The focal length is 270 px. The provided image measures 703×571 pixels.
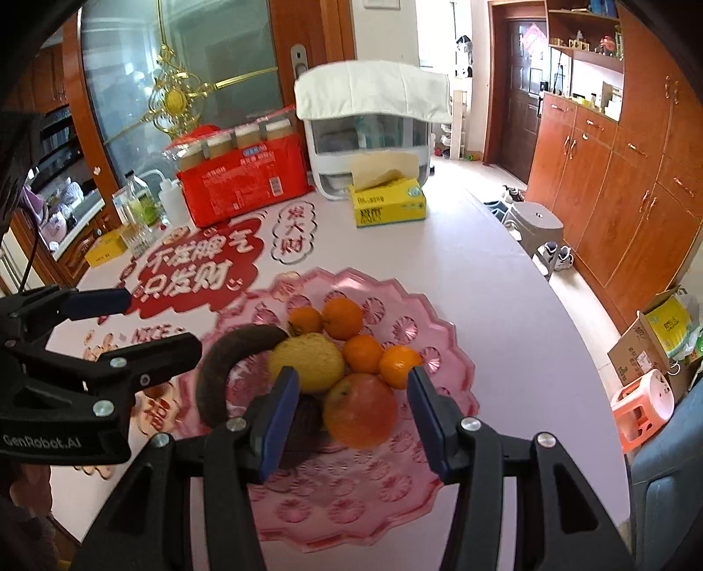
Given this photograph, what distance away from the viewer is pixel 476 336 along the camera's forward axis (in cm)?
30.8

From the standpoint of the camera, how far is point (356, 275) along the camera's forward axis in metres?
0.296

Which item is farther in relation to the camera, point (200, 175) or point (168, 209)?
point (168, 209)

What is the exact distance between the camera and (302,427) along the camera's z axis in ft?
0.681

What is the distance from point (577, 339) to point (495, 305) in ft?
0.464

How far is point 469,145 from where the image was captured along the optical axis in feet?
8.536

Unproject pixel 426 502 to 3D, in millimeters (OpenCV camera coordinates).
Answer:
(51, 138, 142)

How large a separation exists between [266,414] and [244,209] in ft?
1.874

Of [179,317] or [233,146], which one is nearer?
[179,317]

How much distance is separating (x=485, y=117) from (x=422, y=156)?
2888 mm

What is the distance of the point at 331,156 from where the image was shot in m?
0.463

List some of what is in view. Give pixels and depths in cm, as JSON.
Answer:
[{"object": "apple", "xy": [360, 408], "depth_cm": 20.6}]

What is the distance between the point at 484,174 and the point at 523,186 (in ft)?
1.468

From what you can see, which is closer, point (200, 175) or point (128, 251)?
point (200, 175)

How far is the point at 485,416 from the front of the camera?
0.792 feet

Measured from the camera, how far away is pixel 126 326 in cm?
36.8

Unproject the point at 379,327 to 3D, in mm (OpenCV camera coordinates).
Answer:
(29, 27, 289)

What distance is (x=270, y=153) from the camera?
490 mm
